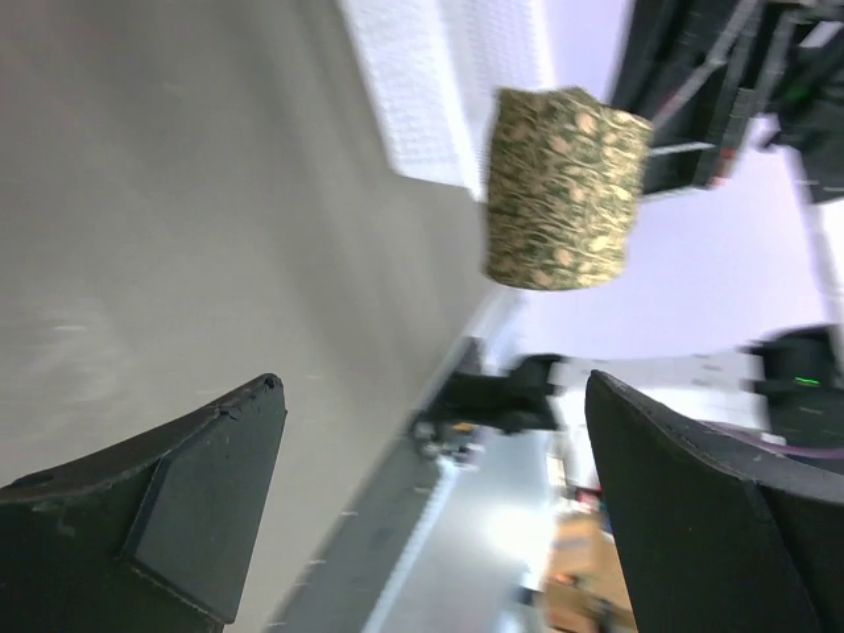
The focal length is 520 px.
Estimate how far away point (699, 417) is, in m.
0.485
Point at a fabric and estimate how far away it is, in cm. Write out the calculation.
Position in the image: (567, 154)
Opposite edges: (546, 289), (579, 89)
Size in pixels = sqrt((579 - 546)**2 + (289 - 89)**2) = 203 px
Real size ~ 7.0 cm
Depth = focal length * real size / size in pixels = 520 * 7.0 / 203 = 17.9 cm
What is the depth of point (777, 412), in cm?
43.4
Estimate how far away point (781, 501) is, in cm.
6.3
